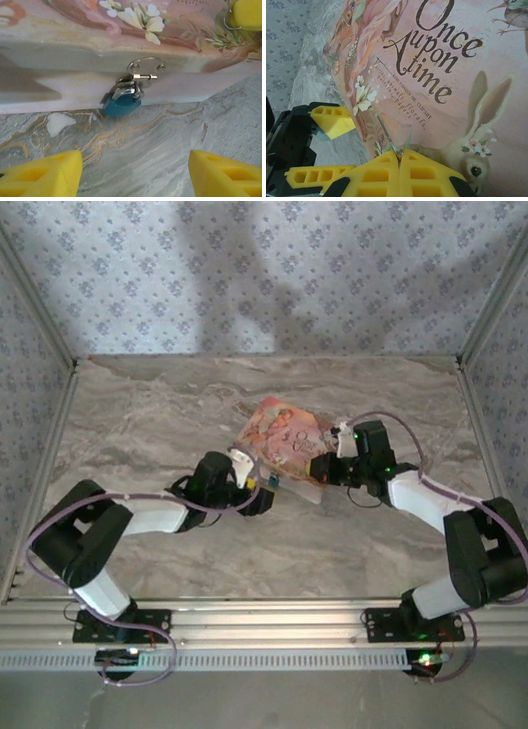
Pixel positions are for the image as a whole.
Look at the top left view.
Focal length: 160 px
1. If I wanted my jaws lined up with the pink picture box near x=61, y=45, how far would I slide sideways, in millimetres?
31 millimetres left
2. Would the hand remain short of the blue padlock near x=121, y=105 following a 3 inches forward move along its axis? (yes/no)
no
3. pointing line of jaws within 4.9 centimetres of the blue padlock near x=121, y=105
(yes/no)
yes
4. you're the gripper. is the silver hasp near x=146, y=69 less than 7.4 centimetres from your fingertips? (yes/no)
yes
